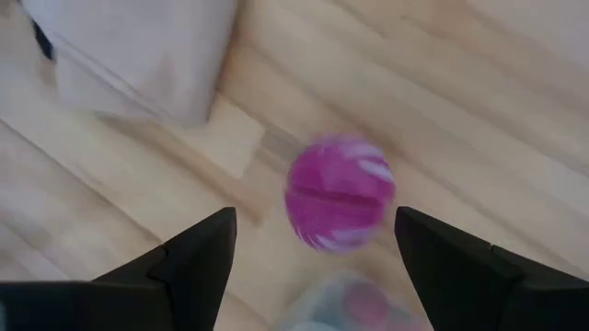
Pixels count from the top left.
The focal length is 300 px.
What's the left/right, up/down, in/out move that gets the jaws onto the purple-pink ball seen at (x=340, y=192) in inches? -> 0.3 inches right, 0.1 inches up and 0.6 inches forward.
